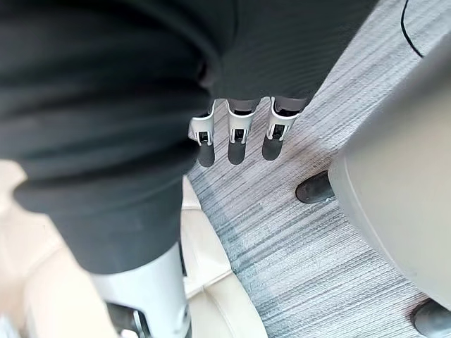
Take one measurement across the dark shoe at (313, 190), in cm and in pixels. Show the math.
Actual size ≈ 6.5 cm
Opposite edges: (310, 177), (317, 202)
Size in pixels = √((317 - 310)² + (202 - 177)²) = 26 px
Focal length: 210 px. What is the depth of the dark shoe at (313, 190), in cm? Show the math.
Depth = focal length · actual size / size in pixels = 210 · 6.5 / 26 = 52.5 cm
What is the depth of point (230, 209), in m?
0.652
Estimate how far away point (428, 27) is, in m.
0.459
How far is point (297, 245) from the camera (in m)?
0.570
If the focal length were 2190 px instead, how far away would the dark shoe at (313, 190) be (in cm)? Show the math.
Depth = focal length · actual size / size in pixels = 2190 · 6.5 / 26 = 547.5 cm
